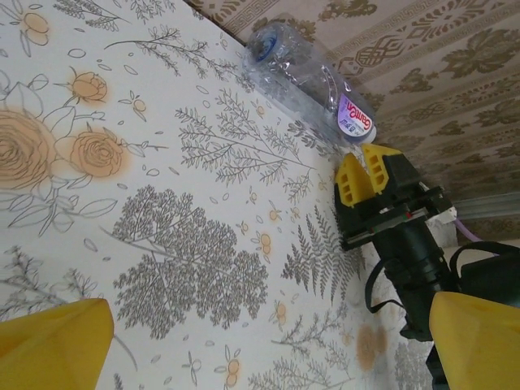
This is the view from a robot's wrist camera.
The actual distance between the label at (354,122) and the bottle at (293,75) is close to 8.0 cm.
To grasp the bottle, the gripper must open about 6.4 cm.
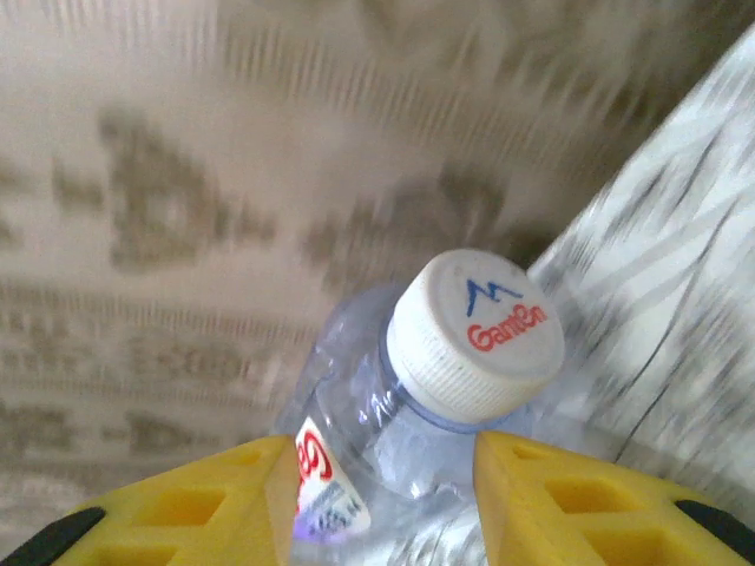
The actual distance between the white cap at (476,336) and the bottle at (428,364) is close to 1.0 cm.
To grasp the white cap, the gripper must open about 3.3 cm.
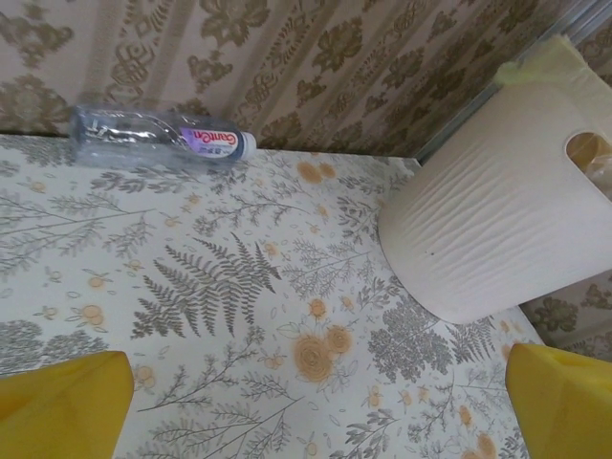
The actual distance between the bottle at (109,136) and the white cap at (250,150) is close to 14.9 cm.
